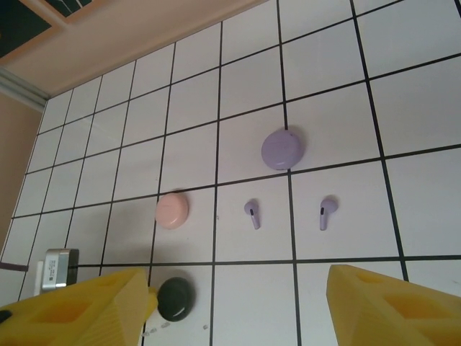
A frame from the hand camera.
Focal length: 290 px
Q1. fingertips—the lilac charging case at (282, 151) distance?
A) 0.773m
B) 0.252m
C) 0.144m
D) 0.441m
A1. B

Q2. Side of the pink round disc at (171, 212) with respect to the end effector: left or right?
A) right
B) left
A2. B

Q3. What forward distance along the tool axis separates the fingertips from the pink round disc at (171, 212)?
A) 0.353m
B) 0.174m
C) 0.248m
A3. C

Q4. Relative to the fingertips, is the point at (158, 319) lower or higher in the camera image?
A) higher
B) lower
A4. B

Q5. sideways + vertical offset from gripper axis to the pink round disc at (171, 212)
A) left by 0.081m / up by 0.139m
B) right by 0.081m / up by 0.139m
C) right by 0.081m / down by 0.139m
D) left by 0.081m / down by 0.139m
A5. D

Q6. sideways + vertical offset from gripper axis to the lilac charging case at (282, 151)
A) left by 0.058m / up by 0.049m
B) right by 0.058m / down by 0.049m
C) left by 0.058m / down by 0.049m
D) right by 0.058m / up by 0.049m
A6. B

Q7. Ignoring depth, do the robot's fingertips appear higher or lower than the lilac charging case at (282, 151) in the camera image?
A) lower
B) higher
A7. A

